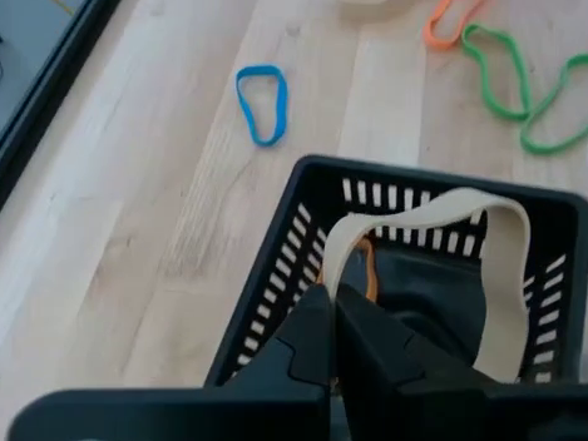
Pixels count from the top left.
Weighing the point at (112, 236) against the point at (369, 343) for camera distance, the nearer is the point at (369, 343).
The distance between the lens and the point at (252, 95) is 27.9 centimetres.
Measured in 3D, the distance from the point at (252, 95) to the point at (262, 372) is 24.5 centimetres.
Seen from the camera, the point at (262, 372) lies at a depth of 6.0 centimetres.
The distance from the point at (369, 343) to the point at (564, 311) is 8.9 centimetres.
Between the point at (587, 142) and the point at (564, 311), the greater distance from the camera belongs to the point at (587, 142).
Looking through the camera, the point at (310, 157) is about 17.5 centimetres away.
